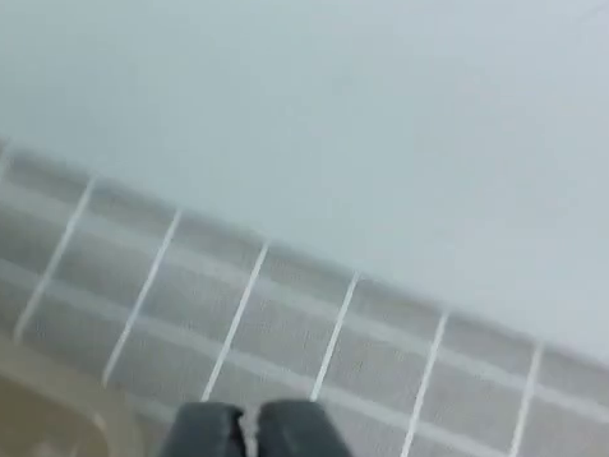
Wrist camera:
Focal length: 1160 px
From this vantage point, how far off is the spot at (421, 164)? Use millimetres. 510 mm.
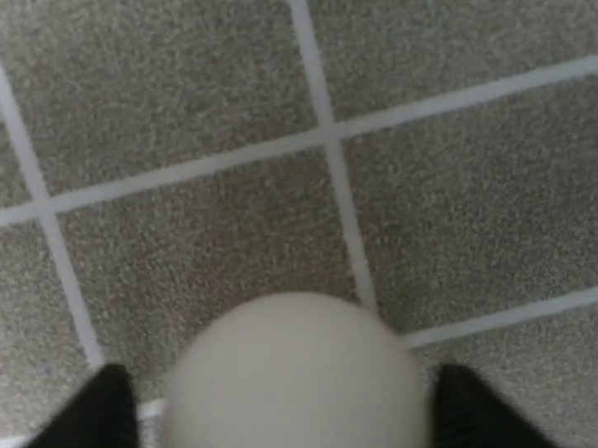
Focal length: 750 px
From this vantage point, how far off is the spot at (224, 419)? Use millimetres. 97 mm.
